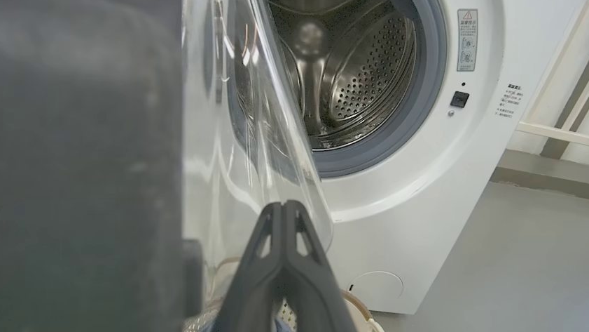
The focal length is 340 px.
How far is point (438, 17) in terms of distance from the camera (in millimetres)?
424

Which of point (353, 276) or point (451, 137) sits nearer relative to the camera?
point (451, 137)

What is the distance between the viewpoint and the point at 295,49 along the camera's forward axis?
28.02 inches

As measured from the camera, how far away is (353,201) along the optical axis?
0.561m

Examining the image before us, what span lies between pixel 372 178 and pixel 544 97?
1031 mm

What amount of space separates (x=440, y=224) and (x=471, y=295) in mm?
322

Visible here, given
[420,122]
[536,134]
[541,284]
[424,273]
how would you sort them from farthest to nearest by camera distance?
[536,134]
[541,284]
[424,273]
[420,122]

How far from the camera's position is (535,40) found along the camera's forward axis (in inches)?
16.72

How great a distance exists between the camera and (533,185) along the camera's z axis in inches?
51.19

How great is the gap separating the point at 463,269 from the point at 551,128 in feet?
2.493

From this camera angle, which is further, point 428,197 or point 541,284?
point 541,284

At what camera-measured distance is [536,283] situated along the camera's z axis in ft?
2.784

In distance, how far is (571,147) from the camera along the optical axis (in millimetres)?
1314

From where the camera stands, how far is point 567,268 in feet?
3.014

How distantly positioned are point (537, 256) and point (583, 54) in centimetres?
70.2

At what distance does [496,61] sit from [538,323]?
608 millimetres

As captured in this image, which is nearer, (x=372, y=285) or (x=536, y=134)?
(x=372, y=285)

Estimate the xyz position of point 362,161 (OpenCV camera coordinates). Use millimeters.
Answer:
(101, -6, 527)

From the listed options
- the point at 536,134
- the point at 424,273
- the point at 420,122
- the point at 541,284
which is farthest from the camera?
the point at 536,134

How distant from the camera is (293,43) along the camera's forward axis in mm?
706

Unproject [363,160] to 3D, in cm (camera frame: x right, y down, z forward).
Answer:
(10.3, -0.8, 52.6)

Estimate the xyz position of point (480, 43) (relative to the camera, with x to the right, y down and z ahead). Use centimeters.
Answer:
(23.9, -15.8, 44.3)

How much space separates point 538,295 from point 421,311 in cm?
32.9
